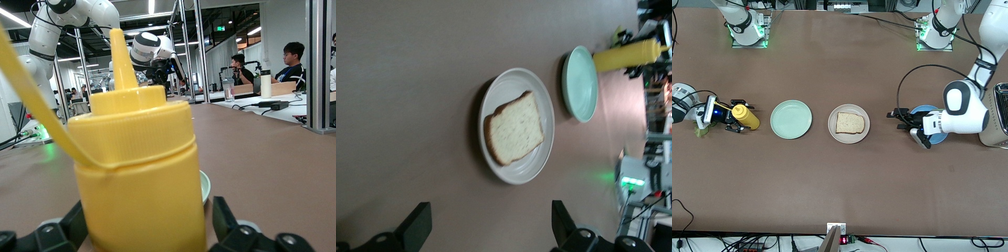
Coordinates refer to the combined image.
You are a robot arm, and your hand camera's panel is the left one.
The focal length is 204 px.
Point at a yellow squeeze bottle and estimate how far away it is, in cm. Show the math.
Pixel: (136, 173)
Edge pixels: (78, 153), (194, 134)
Apparent size = √((194 − 78)² + (153 − 134)²) = 118 px
Physical size ≈ 5.8 cm
Depth = focal length × physical size / apparent size = 204 × 5.8 / 118 = 10.0 cm
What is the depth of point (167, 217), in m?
0.099
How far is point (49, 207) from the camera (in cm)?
35.0
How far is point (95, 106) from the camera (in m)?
0.098
